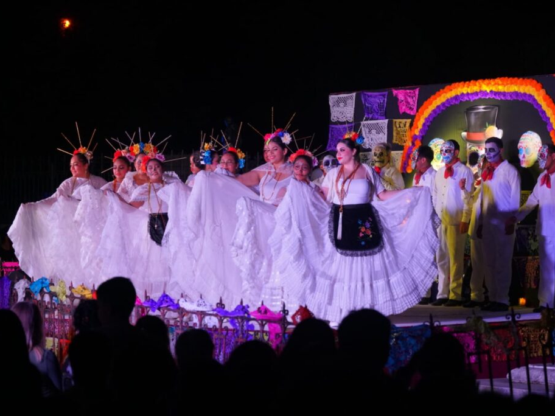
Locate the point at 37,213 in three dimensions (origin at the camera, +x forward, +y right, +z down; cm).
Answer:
(1339, -363, 9)

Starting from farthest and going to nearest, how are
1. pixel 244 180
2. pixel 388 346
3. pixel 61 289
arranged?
pixel 244 180 → pixel 61 289 → pixel 388 346

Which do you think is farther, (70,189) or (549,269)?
(70,189)

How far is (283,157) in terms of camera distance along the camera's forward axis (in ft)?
37.5

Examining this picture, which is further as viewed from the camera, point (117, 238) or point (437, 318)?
point (117, 238)

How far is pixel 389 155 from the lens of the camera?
44.7 feet

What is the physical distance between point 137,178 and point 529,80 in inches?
236

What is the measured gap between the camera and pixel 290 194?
988 cm

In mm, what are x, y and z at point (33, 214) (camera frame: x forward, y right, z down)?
(13362, -3680, 106)

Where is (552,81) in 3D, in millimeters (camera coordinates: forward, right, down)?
(13059, 4021, -1848)

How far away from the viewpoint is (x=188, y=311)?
7880 millimetres

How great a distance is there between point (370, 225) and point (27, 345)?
498 cm

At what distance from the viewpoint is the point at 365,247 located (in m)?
9.53

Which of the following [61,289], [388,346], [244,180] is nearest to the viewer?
[388,346]

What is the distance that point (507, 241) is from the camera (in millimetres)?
11426

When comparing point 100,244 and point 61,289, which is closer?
point 61,289

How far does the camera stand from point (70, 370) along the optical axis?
524 centimetres

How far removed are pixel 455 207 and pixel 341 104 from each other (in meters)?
4.16

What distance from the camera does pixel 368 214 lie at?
969 centimetres

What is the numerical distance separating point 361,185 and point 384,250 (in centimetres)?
75

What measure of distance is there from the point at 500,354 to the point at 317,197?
276 cm

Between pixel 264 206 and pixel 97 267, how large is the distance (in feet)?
10.3

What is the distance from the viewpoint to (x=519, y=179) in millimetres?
11491
